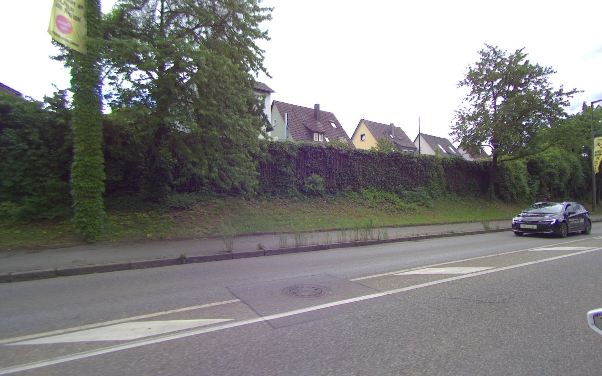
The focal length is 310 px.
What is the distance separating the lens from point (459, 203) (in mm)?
22118

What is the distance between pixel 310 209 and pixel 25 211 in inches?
408

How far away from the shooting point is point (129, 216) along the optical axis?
34.3ft

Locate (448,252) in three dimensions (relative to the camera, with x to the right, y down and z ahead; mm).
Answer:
(3792, 1562, 8076)

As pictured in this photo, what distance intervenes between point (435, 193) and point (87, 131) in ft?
68.5

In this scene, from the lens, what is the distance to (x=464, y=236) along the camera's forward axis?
12063 mm

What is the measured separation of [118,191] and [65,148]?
6.83ft

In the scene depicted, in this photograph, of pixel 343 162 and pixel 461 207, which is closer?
pixel 343 162

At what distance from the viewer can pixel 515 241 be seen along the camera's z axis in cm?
1028

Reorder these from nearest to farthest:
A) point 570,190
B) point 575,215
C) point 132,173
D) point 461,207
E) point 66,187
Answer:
point 66,187, point 132,173, point 575,215, point 461,207, point 570,190

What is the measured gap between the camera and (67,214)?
380 inches

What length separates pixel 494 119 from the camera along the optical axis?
21373 millimetres

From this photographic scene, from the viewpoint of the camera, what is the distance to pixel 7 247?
24.8ft

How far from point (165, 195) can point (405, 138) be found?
50.1 m

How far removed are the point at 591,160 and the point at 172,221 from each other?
39451mm

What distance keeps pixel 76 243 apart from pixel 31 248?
90cm

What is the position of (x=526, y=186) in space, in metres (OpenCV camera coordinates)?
(19.70, -0.29, 27.24)

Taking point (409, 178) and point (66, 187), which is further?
point (409, 178)

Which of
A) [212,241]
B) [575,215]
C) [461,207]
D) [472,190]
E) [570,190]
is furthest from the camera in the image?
[570,190]

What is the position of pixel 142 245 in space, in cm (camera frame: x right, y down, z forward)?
(-427, 141, 823)

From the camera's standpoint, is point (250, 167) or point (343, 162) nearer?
point (250, 167)

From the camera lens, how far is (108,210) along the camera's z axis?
10.4m

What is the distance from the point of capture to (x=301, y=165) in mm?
17039
